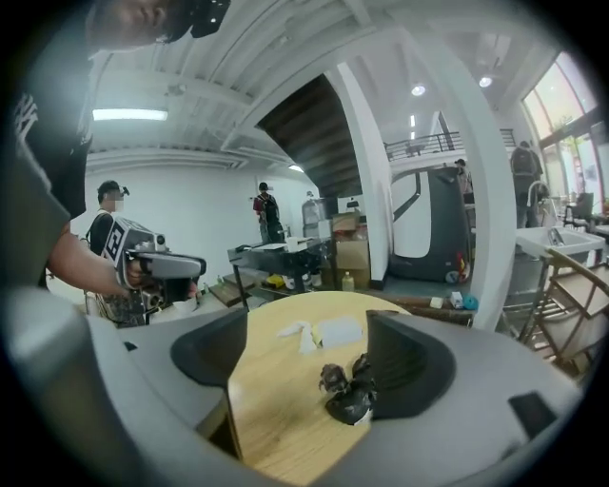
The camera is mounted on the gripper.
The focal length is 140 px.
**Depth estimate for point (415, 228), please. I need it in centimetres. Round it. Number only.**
113

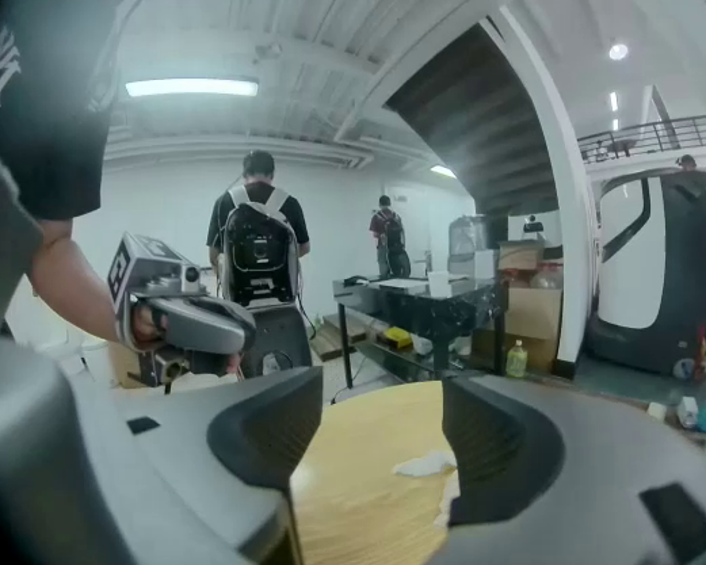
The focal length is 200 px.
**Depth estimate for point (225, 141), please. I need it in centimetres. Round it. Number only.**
210

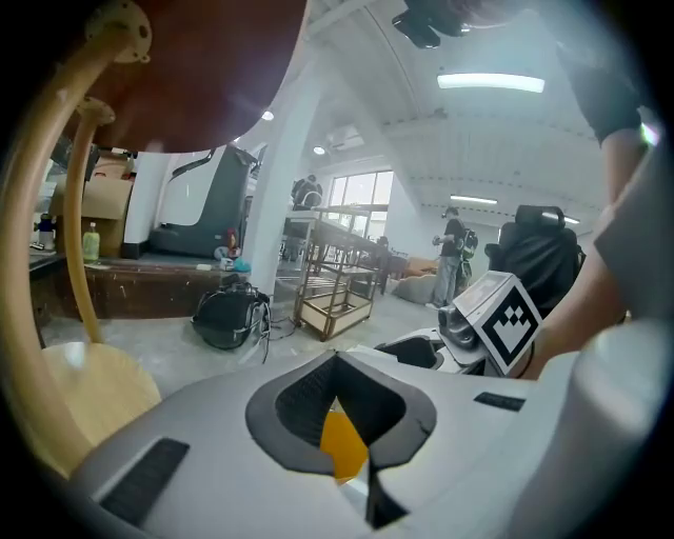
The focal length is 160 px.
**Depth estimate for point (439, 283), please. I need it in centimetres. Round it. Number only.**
233

